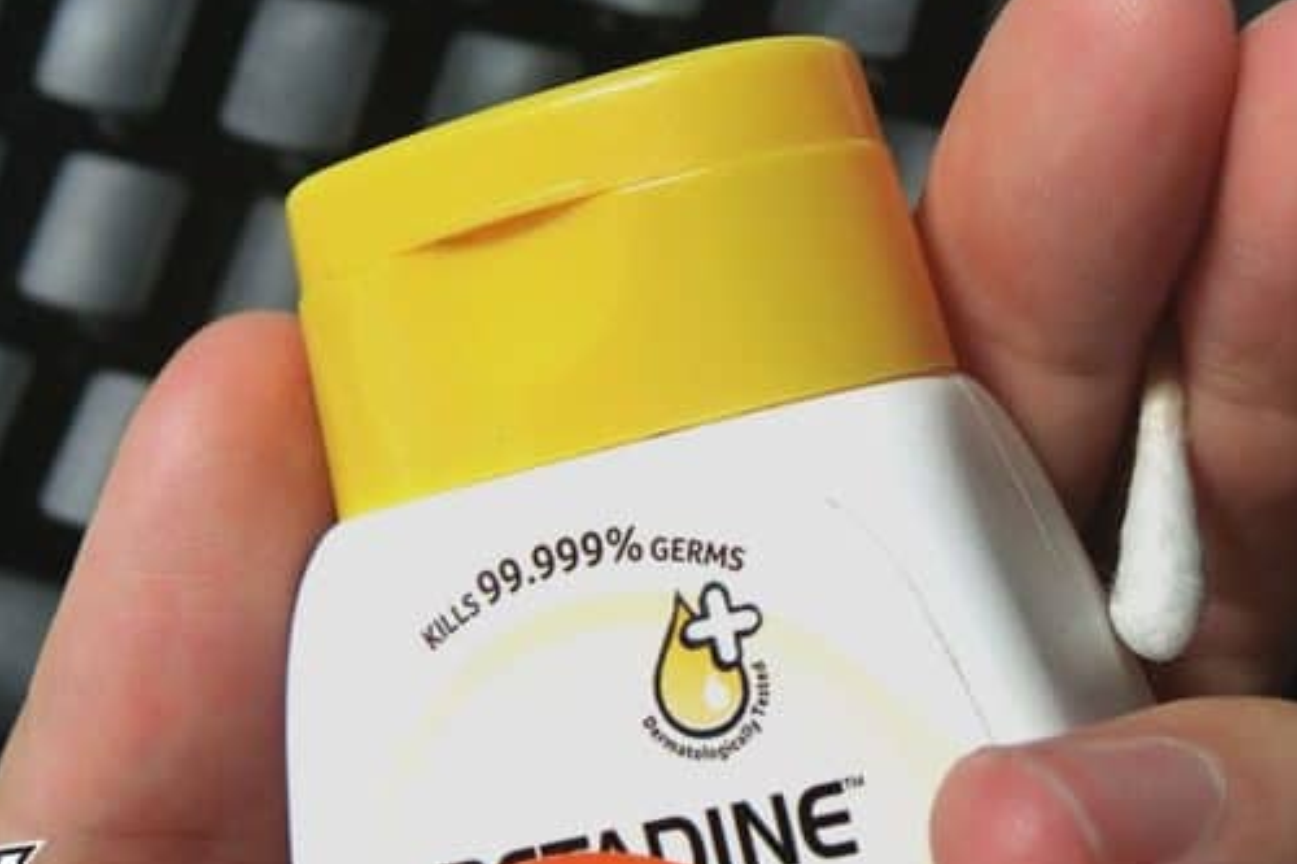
Tell me the distance from the camera to the bottle @ (x=662, y=582). roughly 20.5 centimetres
Which one is less deep in the scene, the point at (x=19, y=442) or the white cotton swab? the white cotton swab
Please verify whether the lens is less than 9 centimetres from the yellow bottle cap. nope
Is the gap between the camera and the point at (x=330, y=94) smaller than 10 centimetres? nope
Check whether the distance from the camera to the point at (x=880, y=782) is below 30 centimetres. yep
